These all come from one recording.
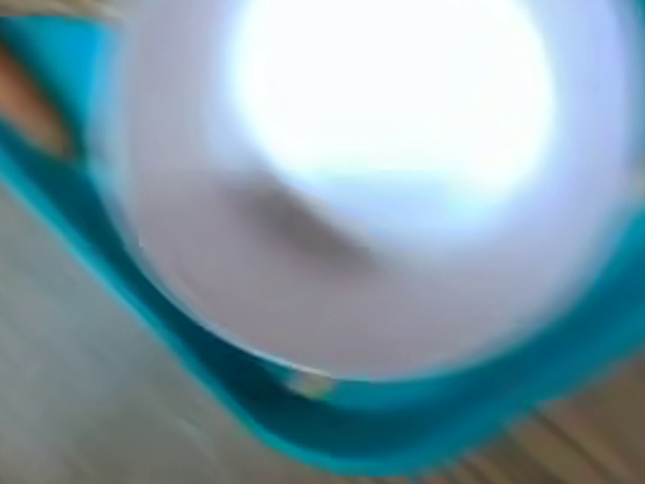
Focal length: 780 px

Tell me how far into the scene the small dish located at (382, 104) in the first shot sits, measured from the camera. It's roughly 8.6 inches from the lens.
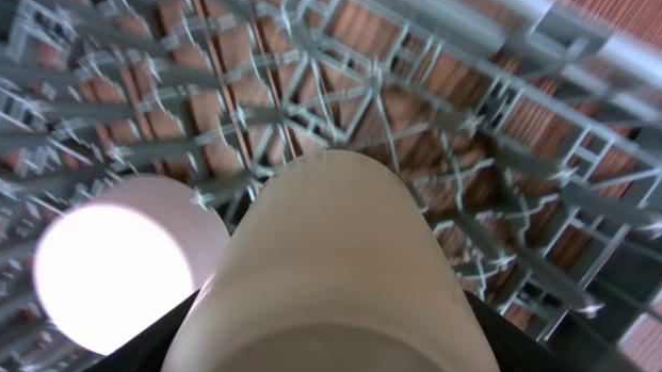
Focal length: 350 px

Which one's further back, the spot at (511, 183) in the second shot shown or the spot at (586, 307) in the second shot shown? the spot at (511, 183) in the second shot shown
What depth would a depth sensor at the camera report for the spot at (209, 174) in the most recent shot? It's about 11.1 inches away.
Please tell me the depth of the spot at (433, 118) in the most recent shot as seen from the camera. Roughly 10.2 inches from the viewpoint.
